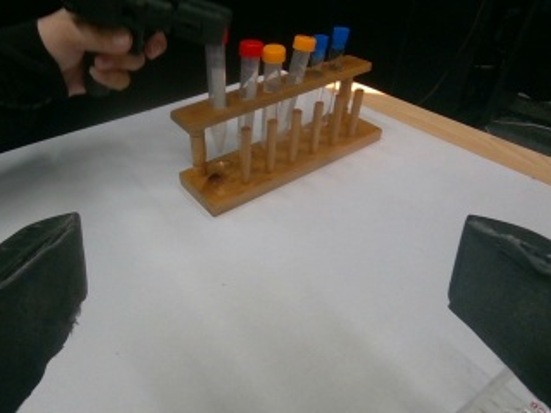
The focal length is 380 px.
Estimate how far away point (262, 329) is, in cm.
26.2
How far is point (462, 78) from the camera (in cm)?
141.5
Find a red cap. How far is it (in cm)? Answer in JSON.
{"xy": [250, 47], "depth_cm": 33.1}
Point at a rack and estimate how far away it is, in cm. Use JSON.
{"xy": [233, 178], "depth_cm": 38.0}
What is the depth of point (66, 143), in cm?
47.5
